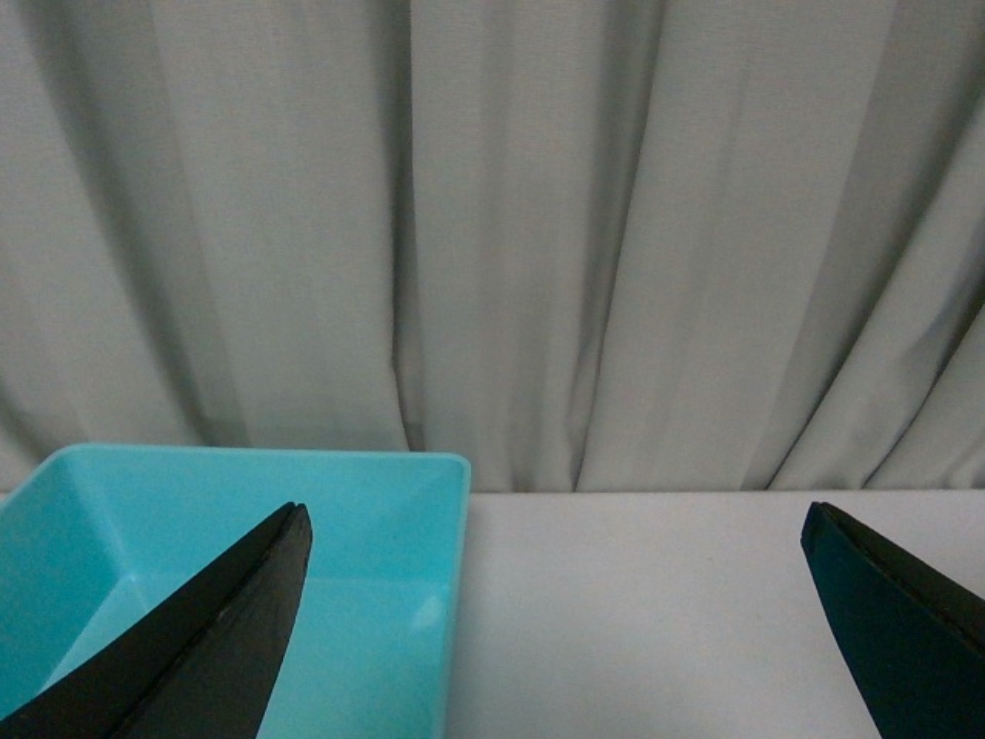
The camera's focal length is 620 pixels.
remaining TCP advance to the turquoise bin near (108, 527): 208mm.
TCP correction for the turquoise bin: 250mm left, 204mm down.
